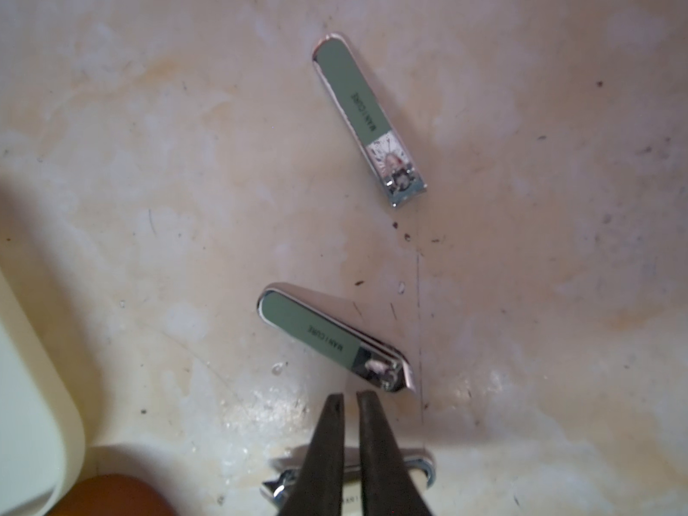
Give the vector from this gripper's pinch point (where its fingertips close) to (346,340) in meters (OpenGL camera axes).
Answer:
(0.000, 0.023, -0.004)

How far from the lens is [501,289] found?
4.03 inches

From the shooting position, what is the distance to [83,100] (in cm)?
11.1

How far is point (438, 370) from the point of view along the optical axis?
4.19 inches

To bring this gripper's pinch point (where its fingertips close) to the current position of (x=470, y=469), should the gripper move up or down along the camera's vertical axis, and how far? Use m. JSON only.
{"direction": "down", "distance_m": 0.023}

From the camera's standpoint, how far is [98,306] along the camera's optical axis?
11.6 cm

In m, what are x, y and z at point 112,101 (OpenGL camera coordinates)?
(-0.088, 0.056, -0.110)

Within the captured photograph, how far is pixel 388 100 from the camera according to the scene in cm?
10.2

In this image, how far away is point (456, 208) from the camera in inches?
4.02

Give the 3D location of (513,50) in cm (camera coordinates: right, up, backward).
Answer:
(5.8, 6.6, -9.7)

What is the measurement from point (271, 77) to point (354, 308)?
0.085 meters

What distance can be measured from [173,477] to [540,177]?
17.6 cm

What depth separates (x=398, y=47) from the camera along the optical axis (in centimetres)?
10.0

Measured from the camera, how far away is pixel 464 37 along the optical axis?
98 millimetres

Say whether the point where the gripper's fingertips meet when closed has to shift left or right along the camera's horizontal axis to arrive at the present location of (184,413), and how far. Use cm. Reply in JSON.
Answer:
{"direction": "left", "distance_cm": 6.5}

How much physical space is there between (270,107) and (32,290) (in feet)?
0.387

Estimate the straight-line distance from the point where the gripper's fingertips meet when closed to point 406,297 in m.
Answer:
0.043

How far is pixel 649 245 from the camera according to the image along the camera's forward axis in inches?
3.82

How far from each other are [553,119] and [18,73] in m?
0.199

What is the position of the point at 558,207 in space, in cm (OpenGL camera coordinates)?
(7.4, 1.6, -9.9)

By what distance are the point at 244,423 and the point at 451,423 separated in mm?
79
